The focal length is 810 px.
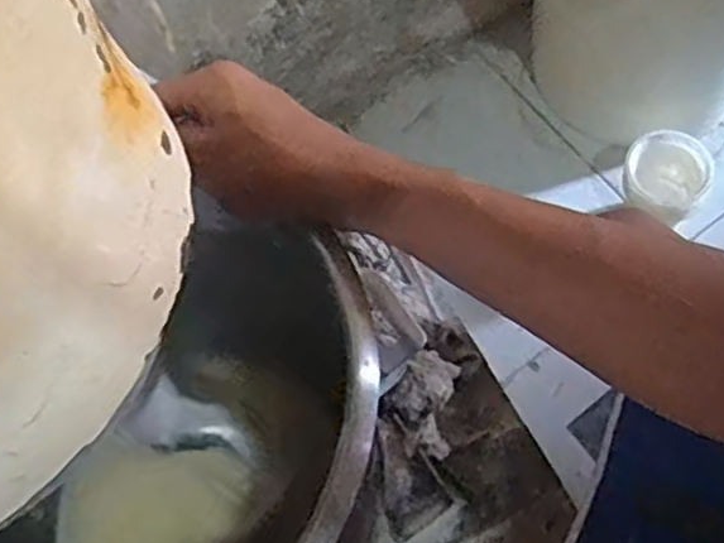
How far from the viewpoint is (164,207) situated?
0.794 feet

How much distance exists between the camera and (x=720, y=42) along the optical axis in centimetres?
71.2

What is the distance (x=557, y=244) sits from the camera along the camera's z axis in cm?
34.9

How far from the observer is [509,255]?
1.174 feet

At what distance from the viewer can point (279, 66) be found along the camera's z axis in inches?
33.40

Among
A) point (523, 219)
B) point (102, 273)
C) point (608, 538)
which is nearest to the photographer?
point (102, 273)

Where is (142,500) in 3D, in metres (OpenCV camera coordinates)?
(-0.108, 0.114, 0.455)

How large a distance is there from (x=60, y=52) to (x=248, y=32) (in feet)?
2.025

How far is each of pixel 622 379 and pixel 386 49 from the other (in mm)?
645

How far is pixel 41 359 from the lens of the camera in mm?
209

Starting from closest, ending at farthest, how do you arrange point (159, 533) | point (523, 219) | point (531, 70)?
point (523, 219) → point (159, 533) → point (531, 70)

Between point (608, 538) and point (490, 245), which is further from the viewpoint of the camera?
point (608, 538)

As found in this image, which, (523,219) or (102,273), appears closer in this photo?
(102,273)

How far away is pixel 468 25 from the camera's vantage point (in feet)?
3.117

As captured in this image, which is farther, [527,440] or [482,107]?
[482,107]

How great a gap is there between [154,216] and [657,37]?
23.96 inches

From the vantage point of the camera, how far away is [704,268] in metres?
0.333

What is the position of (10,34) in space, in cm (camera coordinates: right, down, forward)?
(-7.4, -5.1, 18.2)

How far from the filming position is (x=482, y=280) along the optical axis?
36.9 centimetres

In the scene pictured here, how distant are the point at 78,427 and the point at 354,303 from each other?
0.164 meters

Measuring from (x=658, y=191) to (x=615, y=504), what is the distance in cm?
40.8

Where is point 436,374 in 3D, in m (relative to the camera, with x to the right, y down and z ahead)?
(0.051, 0.066, 0.541)

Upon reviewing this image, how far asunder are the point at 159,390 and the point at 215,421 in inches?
1.21
